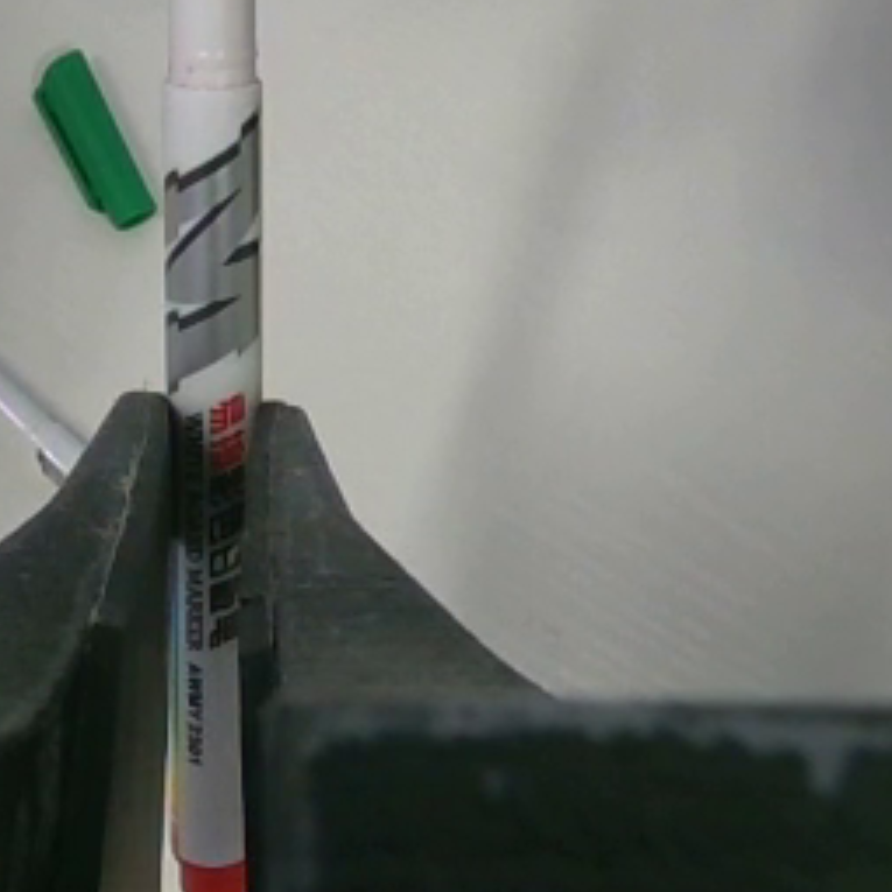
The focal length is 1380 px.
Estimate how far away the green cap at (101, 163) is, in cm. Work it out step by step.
Actual size ≈ 4.2 cm
Edge pixels: (52, 64), (133, 227)
Size in pixels = √((133 - 52)² + (227 - 64)²) = 182 px
Depth = focal length · actual size / size in pixels = 1380 · 4.2 / 182 = 31.8 cm
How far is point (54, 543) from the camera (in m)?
0.102
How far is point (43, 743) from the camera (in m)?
0.069
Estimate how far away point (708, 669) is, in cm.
30.7
